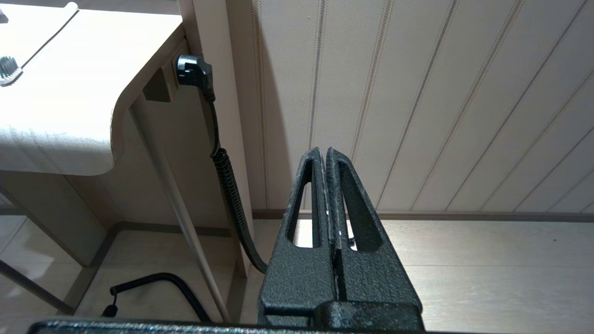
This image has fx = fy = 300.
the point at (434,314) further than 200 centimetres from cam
no
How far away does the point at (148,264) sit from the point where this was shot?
109.8 centimetres
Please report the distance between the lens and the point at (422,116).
77.9 centimetres
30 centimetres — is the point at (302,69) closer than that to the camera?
no
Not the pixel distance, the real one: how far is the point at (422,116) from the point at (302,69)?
34.3 centimetres
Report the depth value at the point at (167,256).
112.3 centimetres
